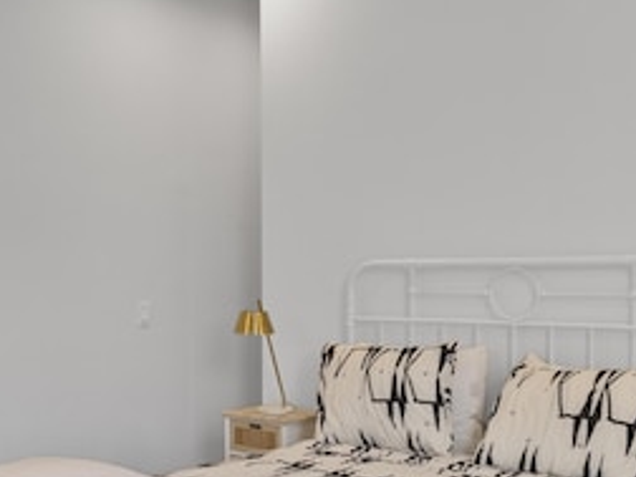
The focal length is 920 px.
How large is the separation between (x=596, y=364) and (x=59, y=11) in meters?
2.81

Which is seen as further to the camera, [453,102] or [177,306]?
[177,306]

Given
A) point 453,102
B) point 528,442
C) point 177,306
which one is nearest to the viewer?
point 528,442

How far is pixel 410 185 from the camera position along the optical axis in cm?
388

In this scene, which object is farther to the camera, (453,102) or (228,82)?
(228,82)

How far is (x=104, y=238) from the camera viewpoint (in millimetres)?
4398

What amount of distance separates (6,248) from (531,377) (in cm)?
228

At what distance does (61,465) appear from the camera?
7.34 ft

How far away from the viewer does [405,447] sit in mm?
3339

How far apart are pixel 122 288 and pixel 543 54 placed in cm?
226

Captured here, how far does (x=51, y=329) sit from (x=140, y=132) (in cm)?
109

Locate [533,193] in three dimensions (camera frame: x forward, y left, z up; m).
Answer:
(3.53, -0.81, 0.17)

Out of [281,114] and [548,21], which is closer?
[548,21]

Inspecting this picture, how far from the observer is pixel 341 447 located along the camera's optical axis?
3.47 m

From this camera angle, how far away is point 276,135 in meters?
4.34

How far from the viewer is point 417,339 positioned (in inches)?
150

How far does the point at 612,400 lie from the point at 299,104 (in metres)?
1.98

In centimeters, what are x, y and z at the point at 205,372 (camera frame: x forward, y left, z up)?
(487, 60, -71)

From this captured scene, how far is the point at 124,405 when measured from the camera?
4.46 meters

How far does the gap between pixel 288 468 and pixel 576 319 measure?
1178 mm

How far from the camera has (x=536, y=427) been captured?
307cm

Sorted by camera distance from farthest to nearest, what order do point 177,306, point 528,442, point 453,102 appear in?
1. point 177,306
2. point 453,102
3. point 528,442

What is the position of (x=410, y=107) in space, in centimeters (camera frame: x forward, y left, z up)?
(388, -38, 55)
